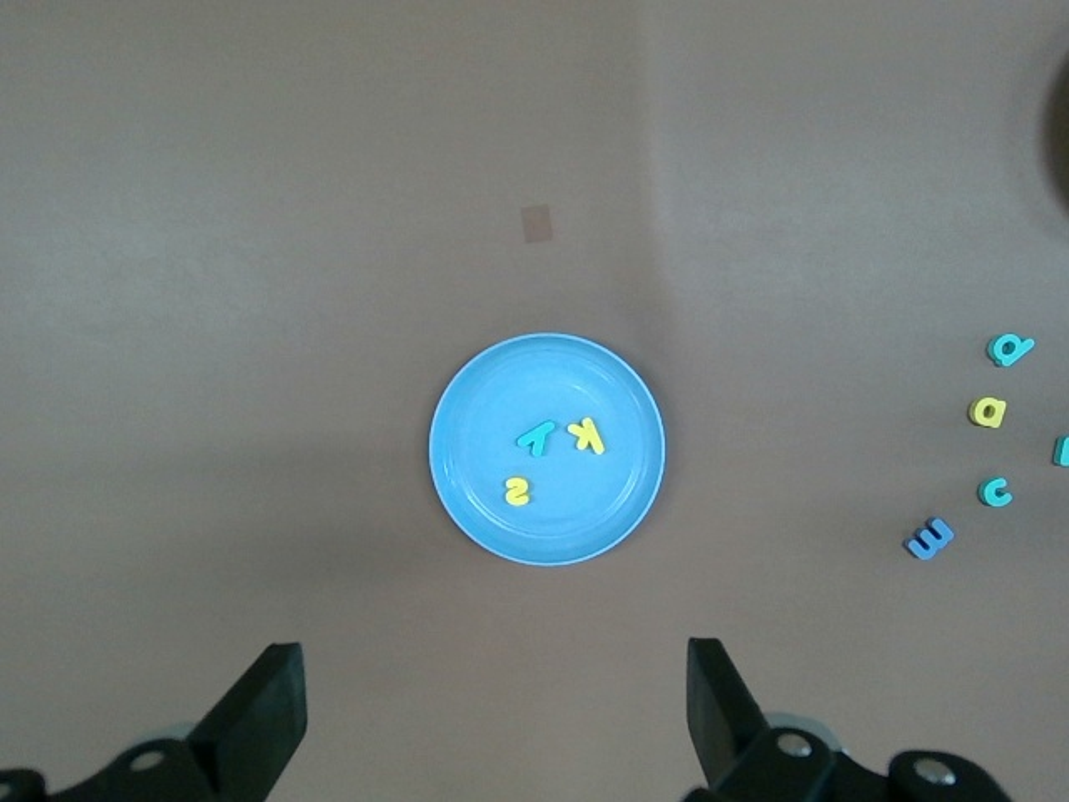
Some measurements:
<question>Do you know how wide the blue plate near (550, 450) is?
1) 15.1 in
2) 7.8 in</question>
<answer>2</answer>
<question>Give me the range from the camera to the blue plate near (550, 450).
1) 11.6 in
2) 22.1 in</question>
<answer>2</answer>
